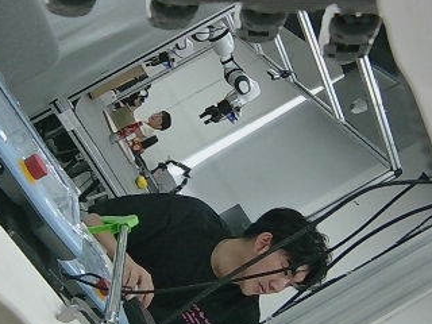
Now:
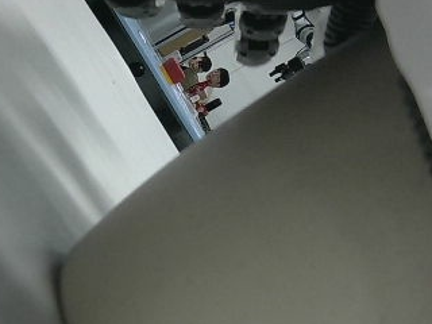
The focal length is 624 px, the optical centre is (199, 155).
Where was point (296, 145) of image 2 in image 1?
out of view
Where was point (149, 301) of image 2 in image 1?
out of view
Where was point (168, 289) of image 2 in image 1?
out of view
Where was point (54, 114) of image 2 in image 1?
out of view
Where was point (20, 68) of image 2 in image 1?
out of view
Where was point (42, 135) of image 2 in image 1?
out of view
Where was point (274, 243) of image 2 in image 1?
out of view
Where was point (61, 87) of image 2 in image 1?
out of view
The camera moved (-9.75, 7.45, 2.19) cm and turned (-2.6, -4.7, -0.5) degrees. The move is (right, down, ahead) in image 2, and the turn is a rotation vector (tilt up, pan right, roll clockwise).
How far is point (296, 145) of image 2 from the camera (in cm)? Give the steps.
Match in image 1: out of view, so can't triangulate
Depth ≈ 10.8 cm
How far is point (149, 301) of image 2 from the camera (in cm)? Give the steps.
Match in image 1: out of view, so can't triangulate
Depth ≈ 12.2 cm
